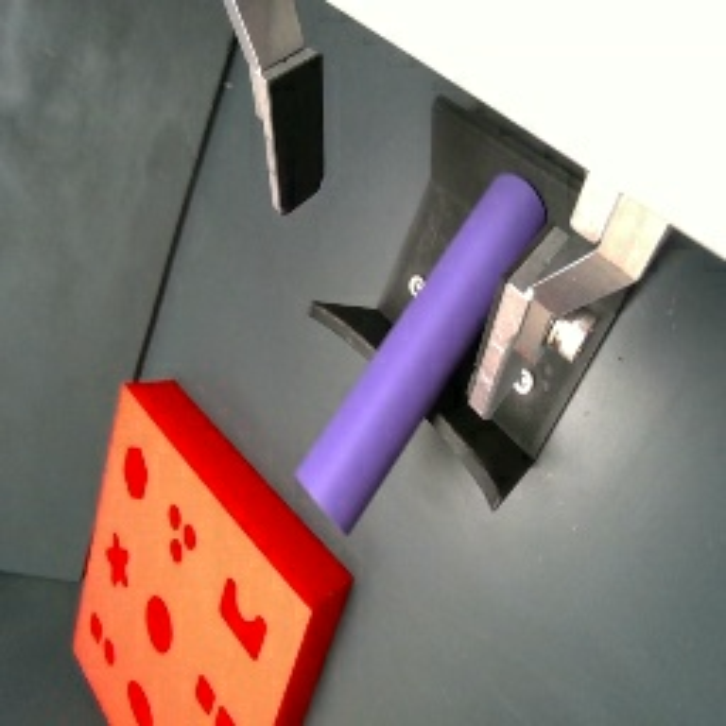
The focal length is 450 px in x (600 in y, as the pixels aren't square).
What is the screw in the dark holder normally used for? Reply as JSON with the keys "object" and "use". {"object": "screw", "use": "fastening things in place"}
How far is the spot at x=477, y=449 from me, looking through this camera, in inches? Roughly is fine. 8 inches
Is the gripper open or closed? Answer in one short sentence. The gripper is open.
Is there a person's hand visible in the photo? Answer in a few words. No, none is visible.
